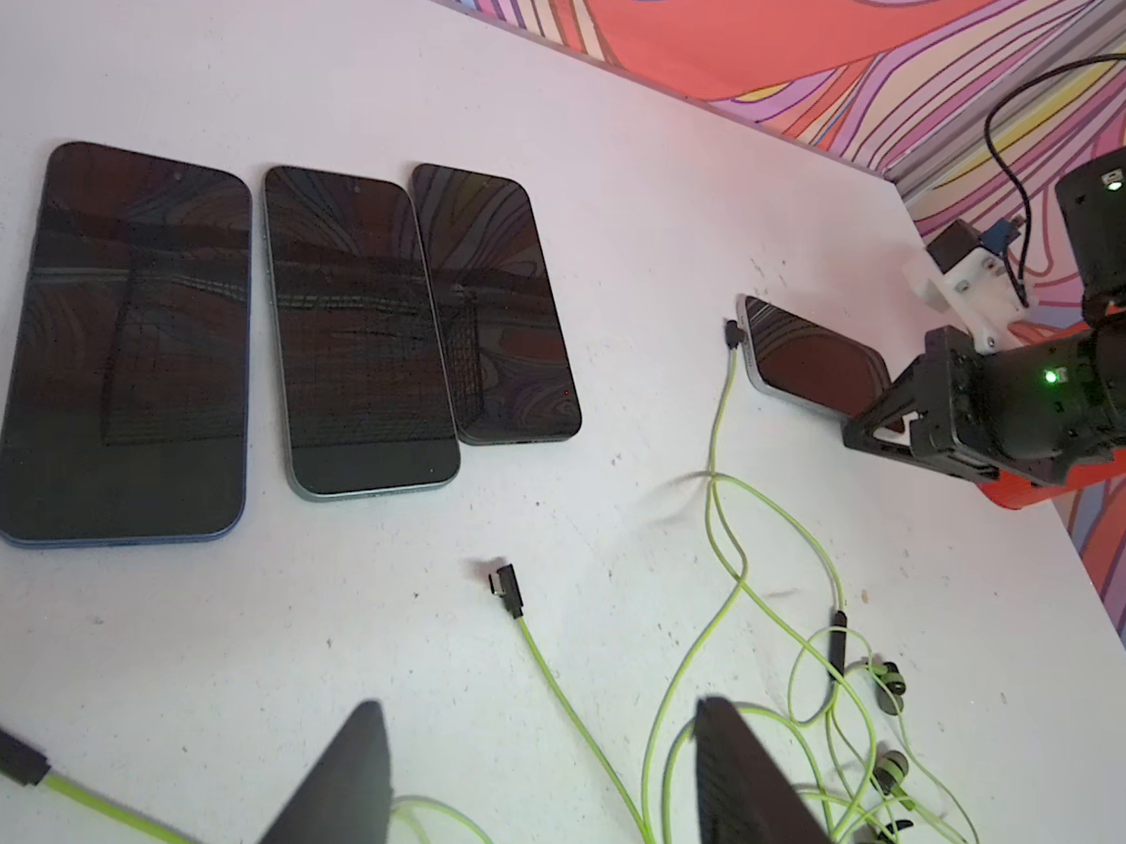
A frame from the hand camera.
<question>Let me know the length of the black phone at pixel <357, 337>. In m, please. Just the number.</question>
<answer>0.148</answer>
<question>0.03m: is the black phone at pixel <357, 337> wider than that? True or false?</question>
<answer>true</answer>
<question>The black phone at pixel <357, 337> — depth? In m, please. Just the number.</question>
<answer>0.286</answer>
